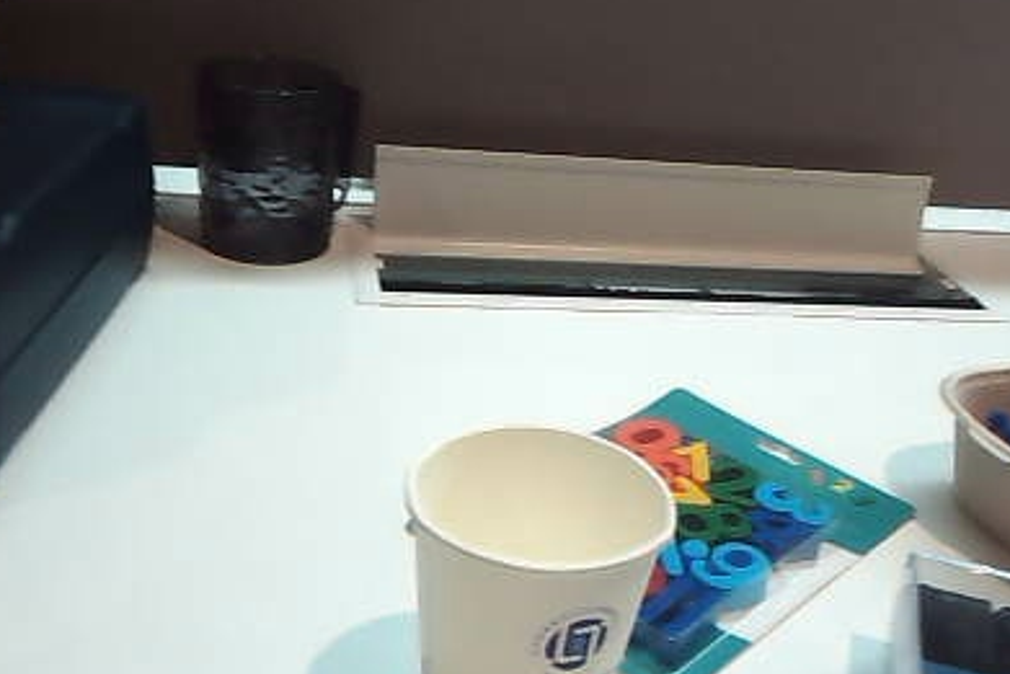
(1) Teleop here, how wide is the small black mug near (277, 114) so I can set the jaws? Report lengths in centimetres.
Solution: Around 8.1cm across.
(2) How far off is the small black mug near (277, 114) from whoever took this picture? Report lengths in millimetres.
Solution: That's 626mm.
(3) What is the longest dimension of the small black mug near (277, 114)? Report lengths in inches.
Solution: 4.6in.
